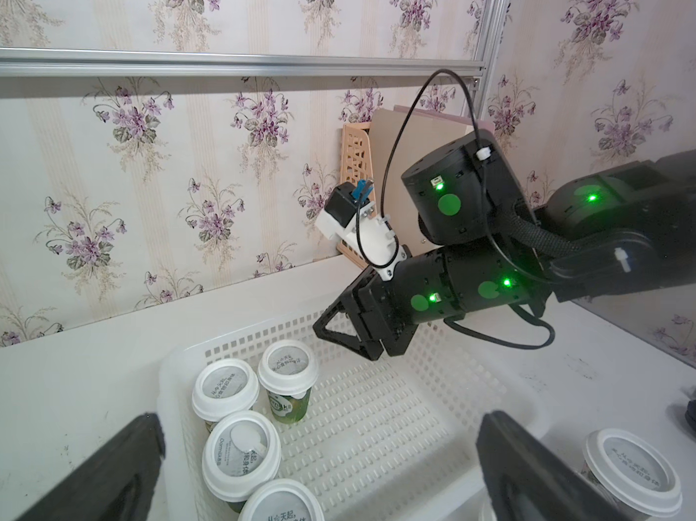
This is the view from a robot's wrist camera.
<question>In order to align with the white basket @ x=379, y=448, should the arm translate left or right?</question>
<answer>Right</answer>
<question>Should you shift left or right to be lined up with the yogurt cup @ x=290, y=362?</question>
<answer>Left</answer>
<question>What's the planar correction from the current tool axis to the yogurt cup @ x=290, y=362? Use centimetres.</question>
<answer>3.8 centimeters left, then 21.6 centimeters down</answer>
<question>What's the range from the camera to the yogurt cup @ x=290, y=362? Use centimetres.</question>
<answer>40.1 centimeters</answer>
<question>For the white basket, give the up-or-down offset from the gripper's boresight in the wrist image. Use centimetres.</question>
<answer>29.5 centimeters down</answer>
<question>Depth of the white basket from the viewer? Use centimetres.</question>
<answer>39.2 centimeters</answer>
